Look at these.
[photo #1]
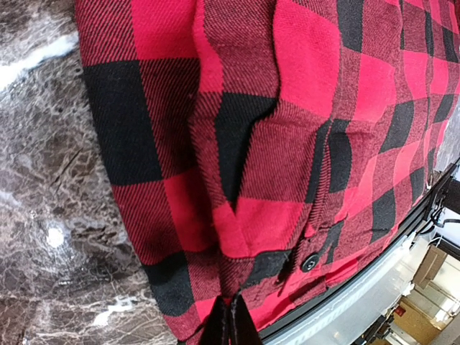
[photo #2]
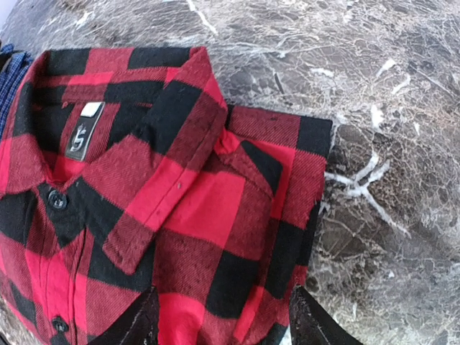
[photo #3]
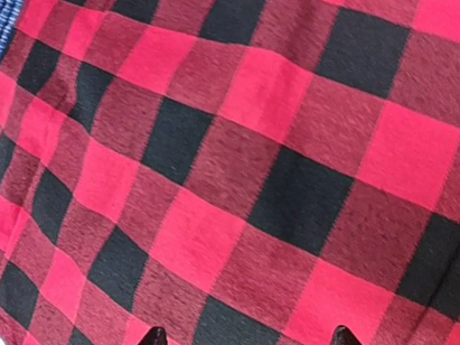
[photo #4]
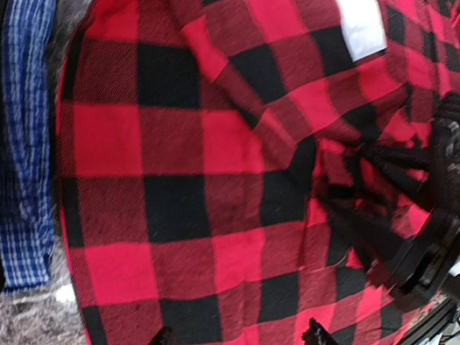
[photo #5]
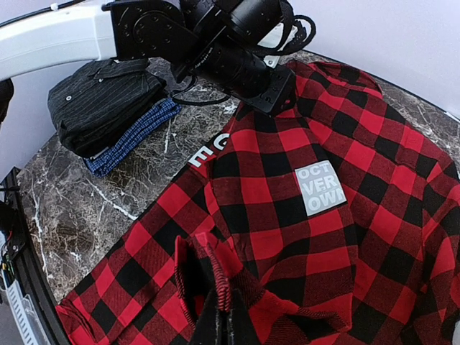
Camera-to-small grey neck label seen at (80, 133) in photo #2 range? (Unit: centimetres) 12.9
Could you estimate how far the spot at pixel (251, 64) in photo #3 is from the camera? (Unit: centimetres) 19.3
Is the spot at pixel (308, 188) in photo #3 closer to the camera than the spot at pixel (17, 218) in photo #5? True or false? true
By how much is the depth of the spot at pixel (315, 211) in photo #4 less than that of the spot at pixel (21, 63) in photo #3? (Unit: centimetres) 6.9
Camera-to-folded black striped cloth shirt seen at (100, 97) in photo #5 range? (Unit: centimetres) 40.6
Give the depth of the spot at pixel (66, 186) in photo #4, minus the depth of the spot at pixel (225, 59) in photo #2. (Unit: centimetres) -2.2
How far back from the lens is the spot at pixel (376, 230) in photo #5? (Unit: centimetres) 26.5
